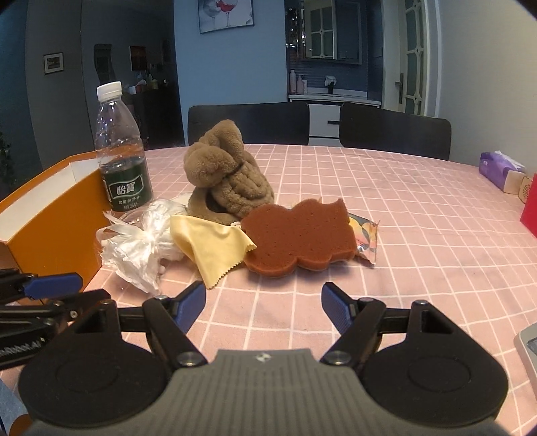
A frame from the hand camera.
Question: In the photo, does the orange box at (51, 220) lie right or left of the brown sponge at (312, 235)?
Answer: Left.

Question: Which side of the white plastic bag at (133, 250) is the brown plush towel at (230, 183) on in the image, left or right?
Answer: Right.

Question: Across the image, toward the white plastic bag at (133, 250), which way does the yellow cloth at (217, 247) need to go? Left or right?
Answer: Left.

